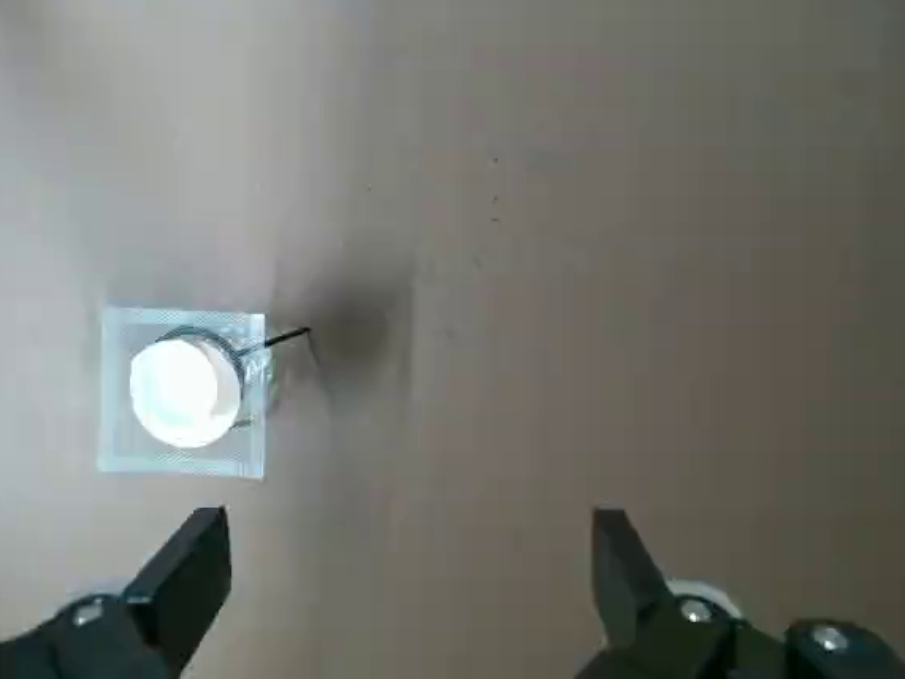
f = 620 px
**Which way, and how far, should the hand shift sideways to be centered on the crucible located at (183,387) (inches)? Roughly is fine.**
left 7 inches

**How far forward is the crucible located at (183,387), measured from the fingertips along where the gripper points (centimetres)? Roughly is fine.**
29 centimetres

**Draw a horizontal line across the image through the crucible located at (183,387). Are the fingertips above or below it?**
below

